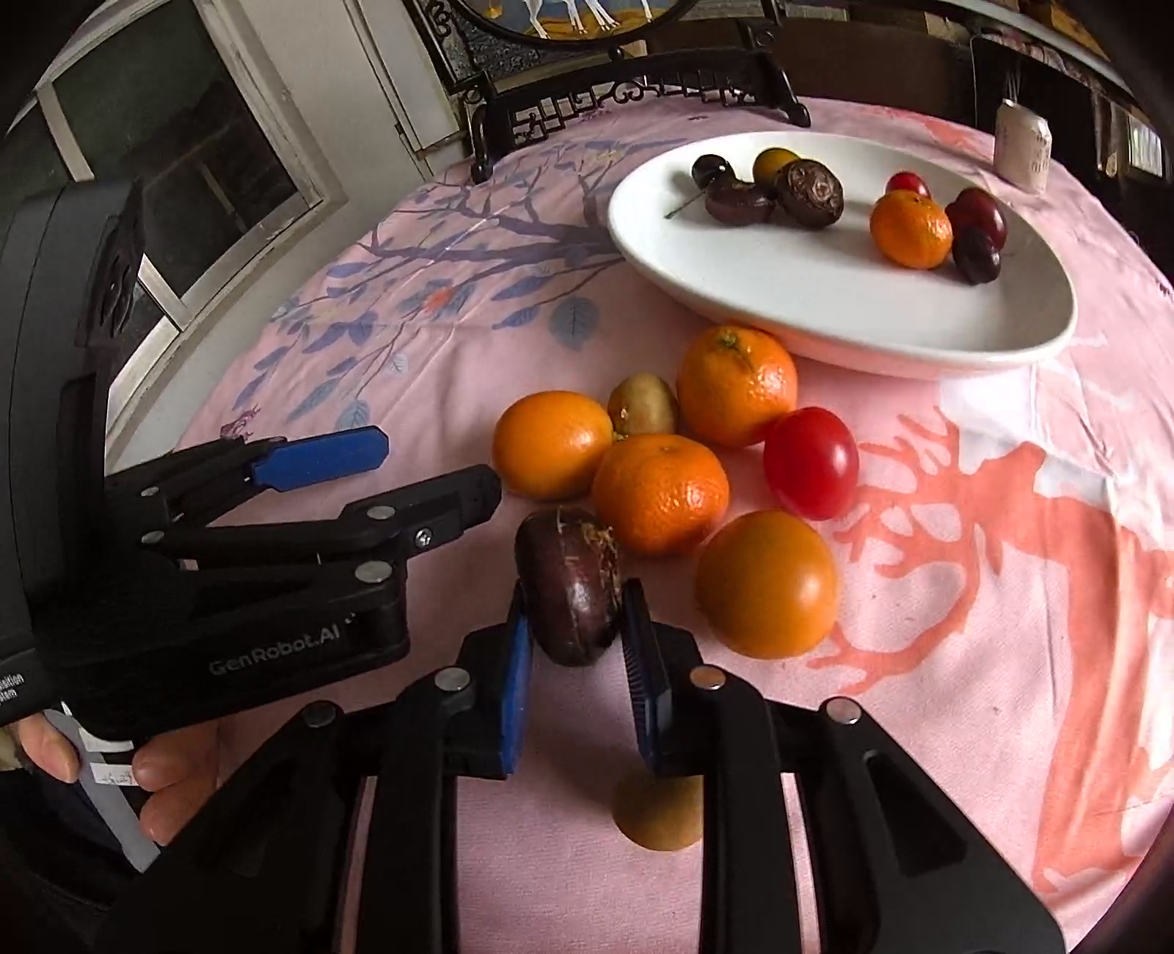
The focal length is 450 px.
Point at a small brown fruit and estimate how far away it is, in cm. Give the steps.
Pixel: (642, 405)
Edge pixels: (607, 406), (676, 401)
Apparent size = sqrt((676 - 607)^2 + (406 - 401)^2) = 69 px
True size ≈ 2.3 cm
Distance = focal length * true size / apparent size = 450 * 2.3 / 69 = 15.0 cm
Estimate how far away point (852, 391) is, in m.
0.14
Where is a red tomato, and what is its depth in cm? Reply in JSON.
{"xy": [808, 455], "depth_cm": 11.3}
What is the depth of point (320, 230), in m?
0.98
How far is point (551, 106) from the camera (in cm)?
40.9
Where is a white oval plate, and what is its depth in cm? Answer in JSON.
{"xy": [837, 303], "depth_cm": 16.4}
